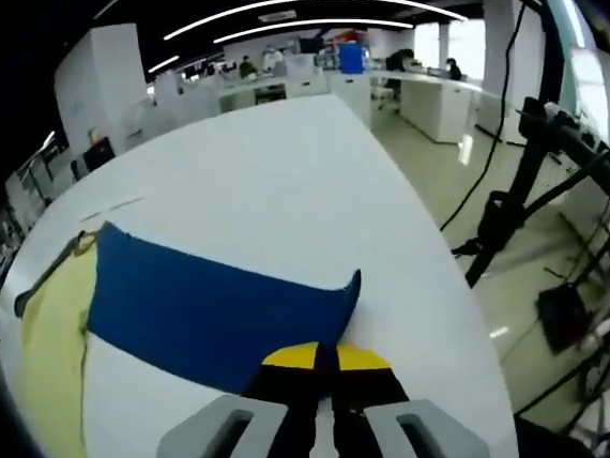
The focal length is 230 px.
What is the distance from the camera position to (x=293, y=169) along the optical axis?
0.34m

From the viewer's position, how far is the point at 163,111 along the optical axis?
0.86 metres

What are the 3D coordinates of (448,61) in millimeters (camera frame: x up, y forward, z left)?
(2740, 2349, -2220)

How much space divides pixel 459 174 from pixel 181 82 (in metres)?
2.94

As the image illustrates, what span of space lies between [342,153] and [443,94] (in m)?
2.37

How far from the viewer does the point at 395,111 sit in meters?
3.04

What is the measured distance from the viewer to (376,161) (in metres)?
0.33

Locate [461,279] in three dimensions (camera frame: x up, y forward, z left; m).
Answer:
(-0.045, 0.165, -0.139)

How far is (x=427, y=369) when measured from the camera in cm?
11.4

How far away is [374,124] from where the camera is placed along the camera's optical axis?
2.62 meters

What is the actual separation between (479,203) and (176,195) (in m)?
1.89

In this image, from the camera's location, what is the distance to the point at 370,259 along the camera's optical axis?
7.74 inches

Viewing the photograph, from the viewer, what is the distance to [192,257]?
20.8cm

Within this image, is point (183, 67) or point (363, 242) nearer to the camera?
point (363, 242)

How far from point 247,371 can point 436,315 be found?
0.467 feet

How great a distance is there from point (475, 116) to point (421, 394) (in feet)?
12.72

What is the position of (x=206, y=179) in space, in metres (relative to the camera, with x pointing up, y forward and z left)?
(0.089, 0.372, 0.176)

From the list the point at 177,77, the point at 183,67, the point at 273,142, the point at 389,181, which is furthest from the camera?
the point at 183,67

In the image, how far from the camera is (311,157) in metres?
0.35

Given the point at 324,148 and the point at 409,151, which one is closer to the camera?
the point at 324,148

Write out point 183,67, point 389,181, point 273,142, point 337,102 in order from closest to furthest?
point 389,181 → point 273,142 → point 337,102 → point 183,67

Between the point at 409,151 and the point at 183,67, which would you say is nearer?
the point at 409,151

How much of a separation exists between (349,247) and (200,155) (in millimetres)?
435
